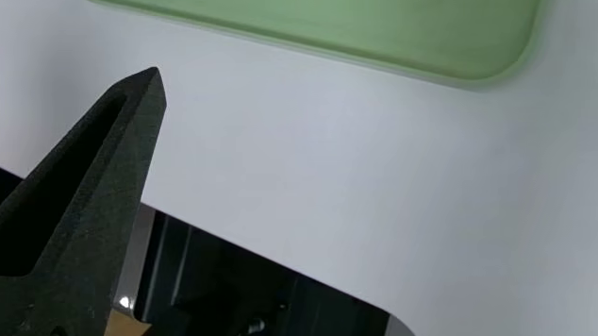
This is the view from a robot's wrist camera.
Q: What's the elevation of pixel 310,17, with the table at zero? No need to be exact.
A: About 0 cm.
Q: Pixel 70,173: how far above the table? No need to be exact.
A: About 28 cm.
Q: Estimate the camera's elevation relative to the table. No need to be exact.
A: About 34 cm.
